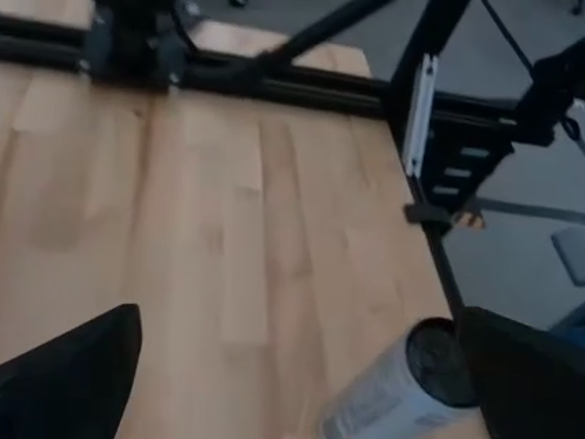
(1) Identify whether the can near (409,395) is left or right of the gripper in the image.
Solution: right
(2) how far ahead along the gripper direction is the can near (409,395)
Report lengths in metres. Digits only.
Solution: 0.111
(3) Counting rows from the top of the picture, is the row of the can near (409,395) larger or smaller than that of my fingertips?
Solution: larger
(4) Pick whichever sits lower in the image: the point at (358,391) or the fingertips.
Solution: the point at (358,391)
